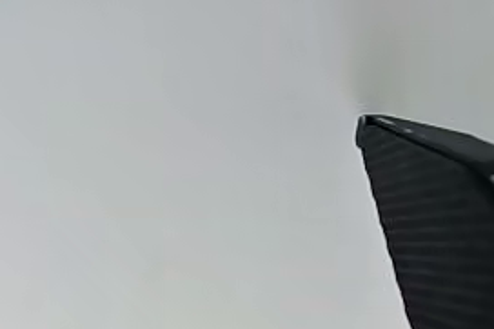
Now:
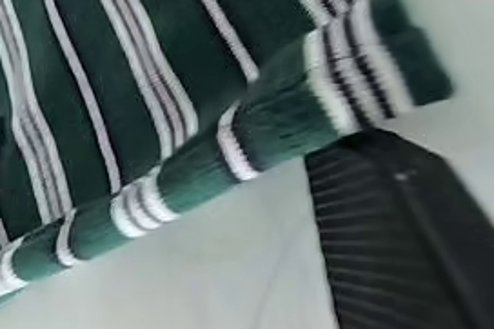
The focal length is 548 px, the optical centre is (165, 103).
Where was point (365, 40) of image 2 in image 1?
moved
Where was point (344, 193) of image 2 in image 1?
on the gripper
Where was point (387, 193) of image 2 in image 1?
on the gripper
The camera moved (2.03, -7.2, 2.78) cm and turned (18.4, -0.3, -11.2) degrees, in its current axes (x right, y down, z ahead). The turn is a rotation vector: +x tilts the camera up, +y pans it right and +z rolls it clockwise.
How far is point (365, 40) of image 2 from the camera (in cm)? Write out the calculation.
Match in image 1: it moved, so can't triangulate
Estimated depth ≈ 8.3 cm
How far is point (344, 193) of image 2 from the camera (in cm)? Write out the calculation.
Match in image 1: it moves with the camera, so can't triangulate
Estimated depth ≈ 7.7 cm
